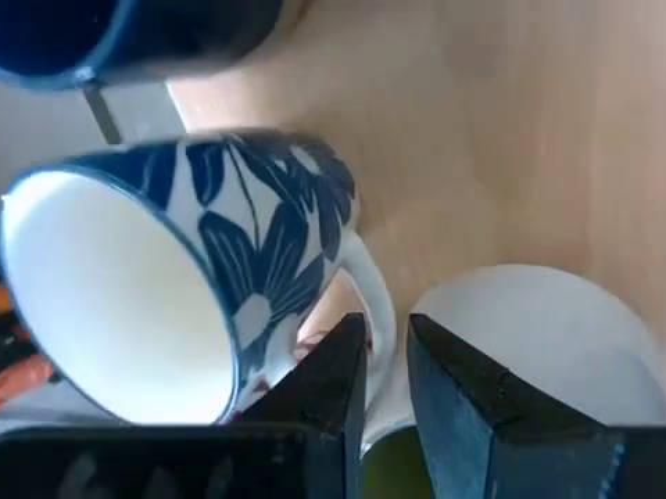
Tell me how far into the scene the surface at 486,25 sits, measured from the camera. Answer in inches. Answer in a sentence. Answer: The estimated depth of the surface at 486,25 from the camera is 5.9 inches.
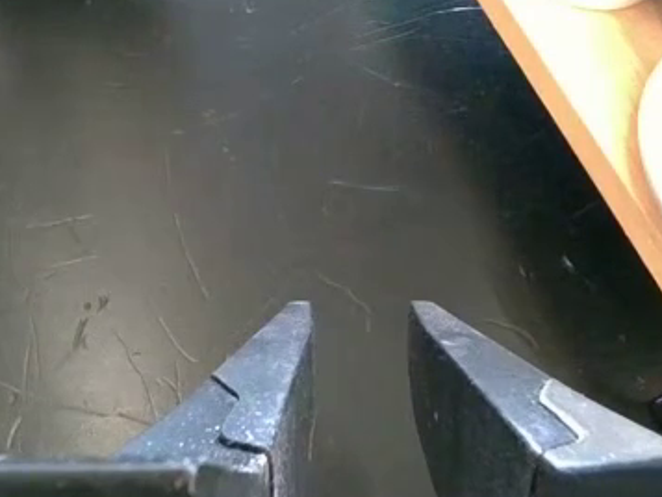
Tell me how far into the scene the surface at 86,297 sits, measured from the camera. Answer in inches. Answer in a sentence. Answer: The estimated depth of the surface at 86,297 from the camera is 7.8 inches.
